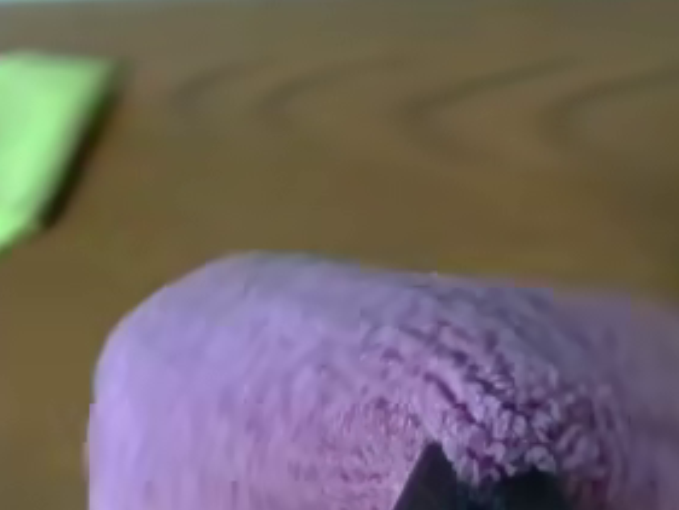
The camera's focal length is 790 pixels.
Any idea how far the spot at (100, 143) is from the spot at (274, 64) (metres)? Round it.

0.15 m.

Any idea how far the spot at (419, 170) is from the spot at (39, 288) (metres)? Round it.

0.29 m.

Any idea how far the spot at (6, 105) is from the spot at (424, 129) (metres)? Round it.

0.35 m.

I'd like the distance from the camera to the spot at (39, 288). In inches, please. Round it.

23 in.

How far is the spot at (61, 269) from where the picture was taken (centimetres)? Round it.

59 cm.

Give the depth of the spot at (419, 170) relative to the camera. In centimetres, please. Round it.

47 cm.

